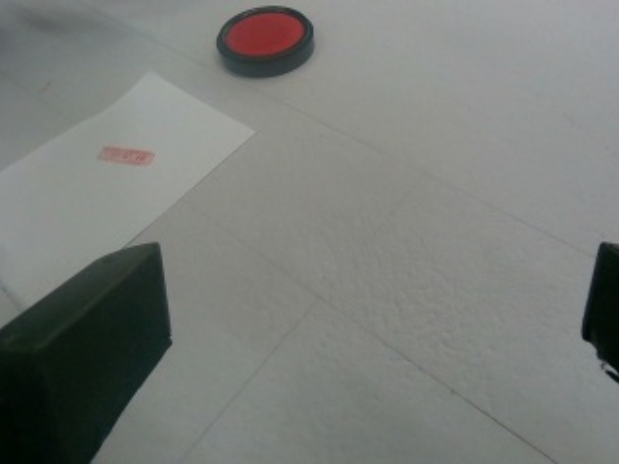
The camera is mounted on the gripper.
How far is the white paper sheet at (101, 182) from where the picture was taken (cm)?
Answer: 25.0 cm
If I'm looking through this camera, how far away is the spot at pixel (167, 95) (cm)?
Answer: 28.8 cm
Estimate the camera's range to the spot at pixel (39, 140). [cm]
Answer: 27.7 cm
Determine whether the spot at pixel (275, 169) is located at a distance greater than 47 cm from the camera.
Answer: no
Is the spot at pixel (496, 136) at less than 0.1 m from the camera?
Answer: no
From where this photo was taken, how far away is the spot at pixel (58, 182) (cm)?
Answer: 25.4 cm
